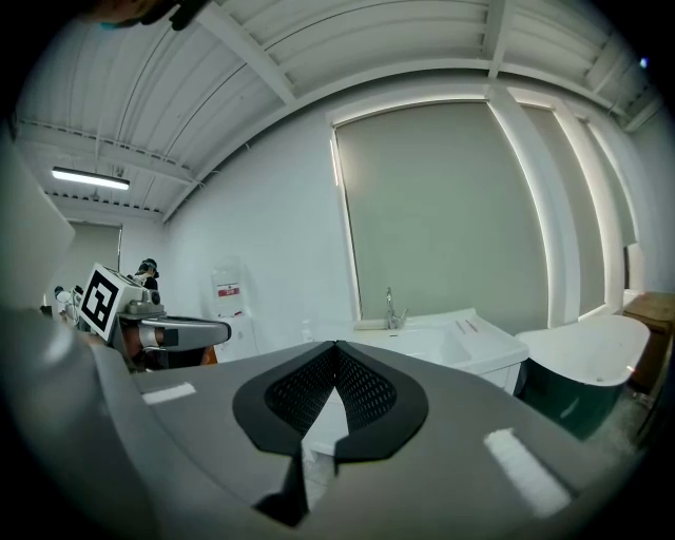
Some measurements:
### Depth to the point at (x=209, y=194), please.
The point at (x=209, y=194) appears at a camera distance of 5.6 feet.

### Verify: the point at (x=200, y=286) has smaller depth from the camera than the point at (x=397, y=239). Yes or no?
no

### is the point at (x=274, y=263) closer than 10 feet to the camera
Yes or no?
yes

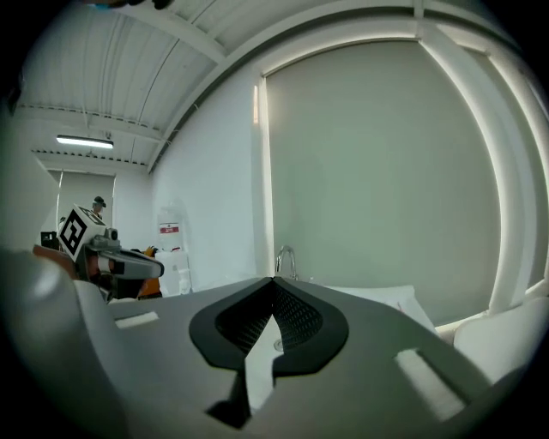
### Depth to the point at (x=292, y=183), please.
The point at (x=292, y=183) appears at a camera distance of 2.5 feet.

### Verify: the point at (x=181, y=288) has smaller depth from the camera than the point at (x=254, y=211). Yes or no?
yes

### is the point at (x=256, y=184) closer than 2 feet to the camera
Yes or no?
no

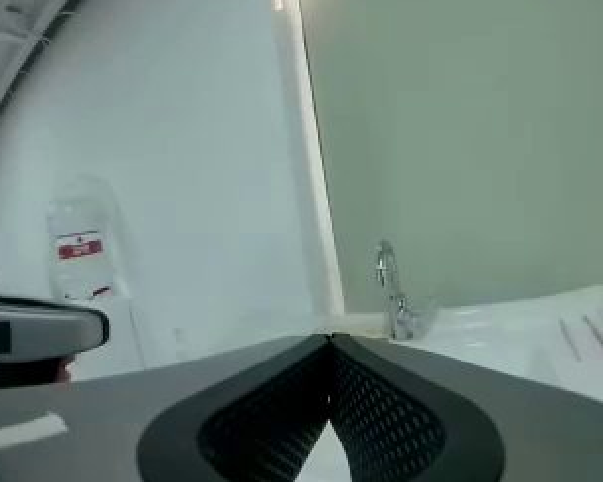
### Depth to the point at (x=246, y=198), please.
The point at (x=246, y=198) appears at a camera distance of 3.0 feet.

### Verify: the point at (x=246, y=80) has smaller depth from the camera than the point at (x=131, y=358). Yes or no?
yes

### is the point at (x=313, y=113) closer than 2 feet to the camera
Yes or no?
no

